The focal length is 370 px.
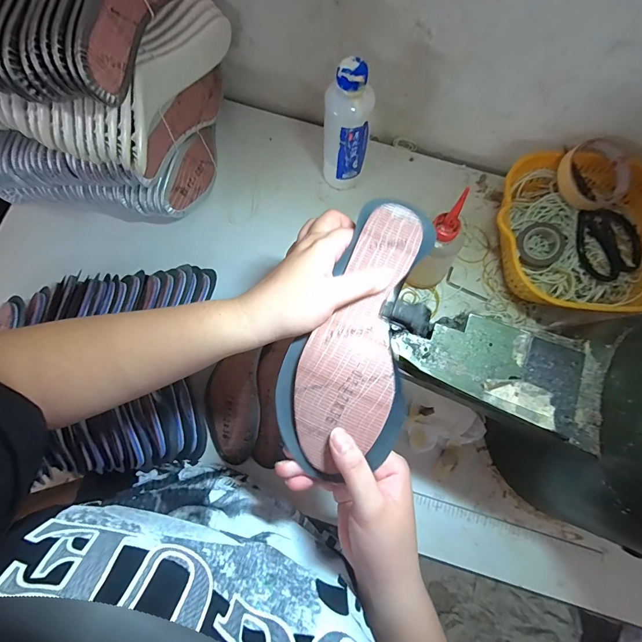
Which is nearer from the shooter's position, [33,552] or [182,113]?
[33,552]

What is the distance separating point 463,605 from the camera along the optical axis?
1044 millimetres

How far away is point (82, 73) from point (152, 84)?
108 millimetres

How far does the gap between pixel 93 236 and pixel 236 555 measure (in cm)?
45.3

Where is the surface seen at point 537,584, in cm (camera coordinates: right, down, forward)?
(25.4, 30.9, 43.0)

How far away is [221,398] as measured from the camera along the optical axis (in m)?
0.438

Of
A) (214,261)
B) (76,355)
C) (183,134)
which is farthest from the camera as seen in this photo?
(214,261)

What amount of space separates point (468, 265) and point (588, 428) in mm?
274

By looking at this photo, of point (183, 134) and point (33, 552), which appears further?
point (183, 134)

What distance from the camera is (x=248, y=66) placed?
1.607ft

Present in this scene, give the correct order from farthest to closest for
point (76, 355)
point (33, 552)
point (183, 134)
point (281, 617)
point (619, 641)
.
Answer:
point (619, 641) > point (183, 134) > point (76, 355) > point (281, 617) > point (33, 552)

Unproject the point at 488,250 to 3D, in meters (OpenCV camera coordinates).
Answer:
(0.234, -0.098, 0.513)

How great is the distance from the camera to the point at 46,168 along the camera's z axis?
1.322 ft

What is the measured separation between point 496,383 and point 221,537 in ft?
0.766

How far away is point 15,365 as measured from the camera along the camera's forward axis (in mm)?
260

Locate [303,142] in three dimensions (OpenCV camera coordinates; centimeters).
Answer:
(-2.6, -26.8, 55.0)

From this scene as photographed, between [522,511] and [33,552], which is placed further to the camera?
[522,511]

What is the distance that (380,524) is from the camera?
261mm

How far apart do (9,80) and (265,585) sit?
1.351ft

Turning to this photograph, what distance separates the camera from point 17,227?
50.3 centimetres

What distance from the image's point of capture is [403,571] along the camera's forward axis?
0.263 meters

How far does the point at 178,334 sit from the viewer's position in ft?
0.910

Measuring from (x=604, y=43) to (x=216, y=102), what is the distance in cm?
43.6
